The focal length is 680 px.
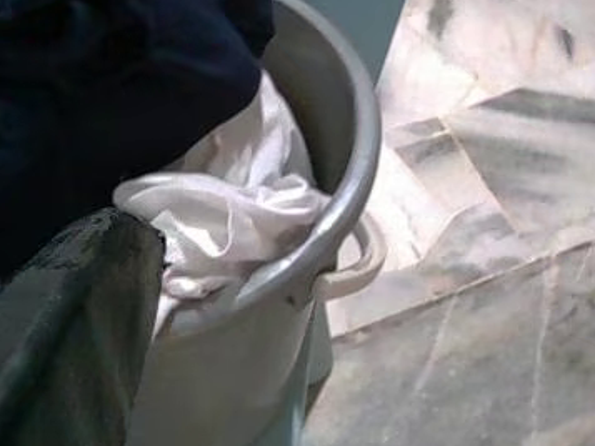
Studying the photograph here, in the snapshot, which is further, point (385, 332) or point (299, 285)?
point (385, 332)

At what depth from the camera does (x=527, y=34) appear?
4.761 feet

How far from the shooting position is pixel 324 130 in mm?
439

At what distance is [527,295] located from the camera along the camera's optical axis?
102.9 centimetres

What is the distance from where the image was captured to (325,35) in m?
0.445

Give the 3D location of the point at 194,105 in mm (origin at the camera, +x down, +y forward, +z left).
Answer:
(-56, 330, 50)

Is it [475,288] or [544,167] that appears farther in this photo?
[544,167]

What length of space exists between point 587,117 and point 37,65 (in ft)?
4.017

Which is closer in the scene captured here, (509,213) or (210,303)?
(210,303)

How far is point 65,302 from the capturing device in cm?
7.1

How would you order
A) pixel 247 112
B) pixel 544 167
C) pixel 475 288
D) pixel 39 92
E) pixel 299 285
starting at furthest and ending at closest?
pixel 544 167 > pixel 475 288 > pixel 247 112 > pixel 299 285 > pixel 39 92

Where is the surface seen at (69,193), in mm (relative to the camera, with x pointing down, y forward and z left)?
(-13, 315, 104)

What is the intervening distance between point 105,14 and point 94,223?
219 millimetres

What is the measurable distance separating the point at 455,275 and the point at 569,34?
2.407 ft

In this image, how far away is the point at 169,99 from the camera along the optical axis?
0.322 meters

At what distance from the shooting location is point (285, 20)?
465 mm

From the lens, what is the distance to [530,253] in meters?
1.078

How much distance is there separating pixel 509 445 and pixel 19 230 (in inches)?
29.83

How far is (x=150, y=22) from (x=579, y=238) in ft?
3.166

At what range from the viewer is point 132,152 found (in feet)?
1.073

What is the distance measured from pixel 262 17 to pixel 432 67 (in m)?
1.030

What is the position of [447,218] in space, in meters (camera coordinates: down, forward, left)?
(-0.006, 1.116, -0.247)

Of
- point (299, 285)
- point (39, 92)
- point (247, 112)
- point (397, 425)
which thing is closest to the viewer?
point (39, 92)
